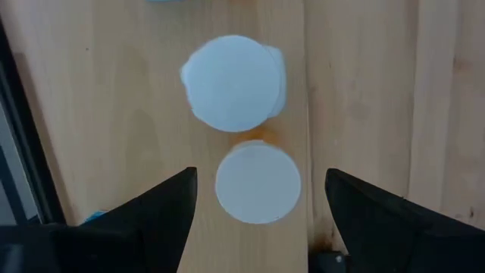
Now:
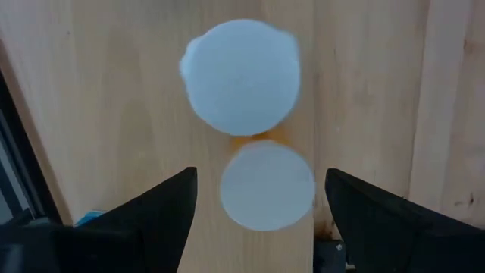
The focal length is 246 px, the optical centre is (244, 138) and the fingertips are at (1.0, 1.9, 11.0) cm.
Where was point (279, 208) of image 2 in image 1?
[269, 202]
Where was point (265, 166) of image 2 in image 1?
[255, 162]
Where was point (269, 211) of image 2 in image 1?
[260, 203]
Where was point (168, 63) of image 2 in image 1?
[172, 73]
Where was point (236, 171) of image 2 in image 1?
[229, 167]
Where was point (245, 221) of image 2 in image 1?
[240, 214]
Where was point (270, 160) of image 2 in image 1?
[260, 157]
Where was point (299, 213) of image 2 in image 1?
[288, 205]
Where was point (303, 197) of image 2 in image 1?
[291, 192]
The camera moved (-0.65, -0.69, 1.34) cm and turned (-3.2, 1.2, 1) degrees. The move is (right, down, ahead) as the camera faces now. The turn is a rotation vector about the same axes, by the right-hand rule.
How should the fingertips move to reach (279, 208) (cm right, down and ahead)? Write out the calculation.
Same point in image 1: (269, 202)
Lens distortion: small
Corrected for the turn = (269, 202) rotated by (3.2, -1.2, -1) degrees = (264, 187)
Shift in y = 187 − 208 = -21 px
Pixels from centre = 187 − 138 = 49 px
Depth = (focal length × move down − pixels from centre × move ahead) ÷ shift = (246 × (-0.69) − 49 × 1.34) ÷ (-21) = (-169.74 − 65.66) ÷ (-21) = -235.4 ÷ (-21) = 11.2 cm
Right of the camera = (x − centre x) × depth ÷ focal length = (279 − 244) × 11.2 ÷ 246 = 1.6 cm
Down from the camera = (y − centre y) × depth ÷ focal length = (208 − 138) × 11.2 ÷ 246 = 3.2 cm
From the fingertips = (right, down, depth) − fingertips = (1.6, 3.2, 11.2) − (1.0, 1.9, 11.0) = (0.6, 1.3, 0.2) cm
Is that point where the fingertips would close? maybe
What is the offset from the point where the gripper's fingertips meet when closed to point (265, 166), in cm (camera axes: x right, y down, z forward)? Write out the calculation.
Same point in image 1: (255, 162)
Lens distortion: small
Corrected for the turn = (255, 162) rotated by (3.2, -1.2, -1) degrees = (250, 148)
Shift in y = 148 − 166 = -18 px
Pixels from centre = 148 − 138 = 10 px
Depth = (focal length × move down − pixels from centre × move ahead) ÷ shift = (246 × (-0.69) − 10 × 1.34) ÷ (-18) = (-169.74 − 13.4) ÷ (-18) = -183.14 ÷ (-18) = 10.2 cm
Right of the camera = (x − centre x) × depth ÷ focal length = (265 − 244) × 10.2 ÷ 246 = 0.9 cm
Down from the camera = (y − centre y) × depth ÷ focal length = (166 − 138) × 10.2 ÷ 246 = 1.2 cm
From the fingertips = (right, down, depth) − fingertips = (0.9, 1.2, 10.2) − (1.0, 1.9, 11.0) = (-0.1, -0.7, -0.8) cm
Is that point where the fingertips would close? yes
